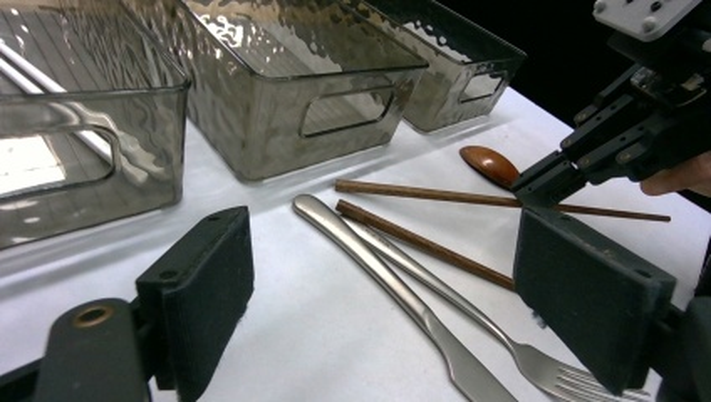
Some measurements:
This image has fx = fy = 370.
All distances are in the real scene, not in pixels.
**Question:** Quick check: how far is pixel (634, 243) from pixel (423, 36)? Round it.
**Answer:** 0.35 metres.

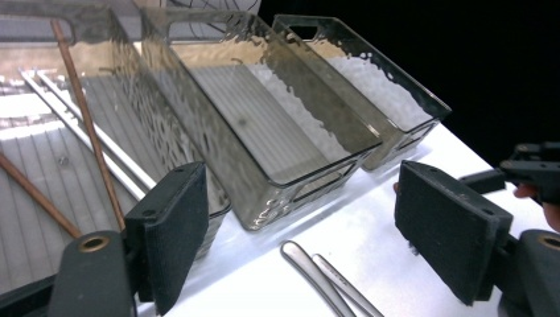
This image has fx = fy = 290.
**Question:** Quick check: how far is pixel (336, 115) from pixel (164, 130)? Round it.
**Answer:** 0.19 metres.

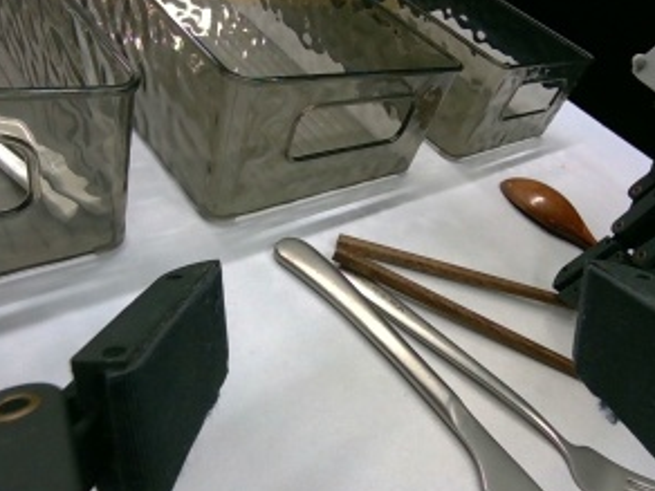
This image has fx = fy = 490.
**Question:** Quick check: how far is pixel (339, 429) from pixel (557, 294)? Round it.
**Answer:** 0.16 metres.

